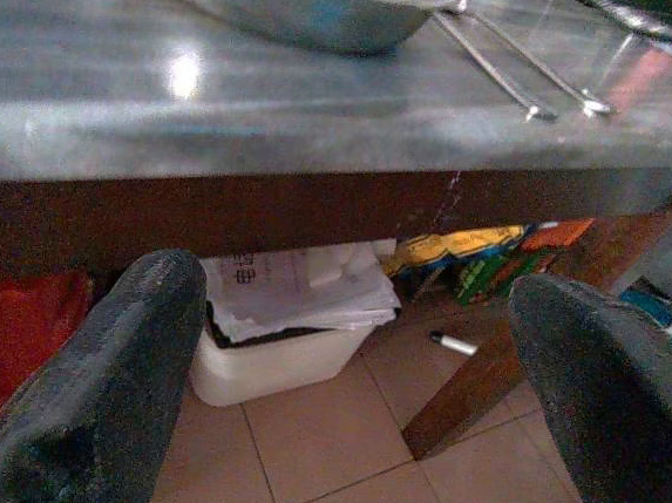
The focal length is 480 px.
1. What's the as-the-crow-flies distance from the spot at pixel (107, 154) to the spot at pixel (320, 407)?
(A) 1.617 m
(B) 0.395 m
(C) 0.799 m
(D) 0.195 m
C
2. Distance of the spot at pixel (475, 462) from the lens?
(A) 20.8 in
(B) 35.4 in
B
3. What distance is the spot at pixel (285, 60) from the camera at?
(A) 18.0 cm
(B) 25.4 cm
A
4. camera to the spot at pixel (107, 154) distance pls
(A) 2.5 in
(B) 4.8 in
B
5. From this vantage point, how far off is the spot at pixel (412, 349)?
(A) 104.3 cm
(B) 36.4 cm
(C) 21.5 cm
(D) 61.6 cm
A
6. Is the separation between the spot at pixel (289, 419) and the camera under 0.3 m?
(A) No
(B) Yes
A
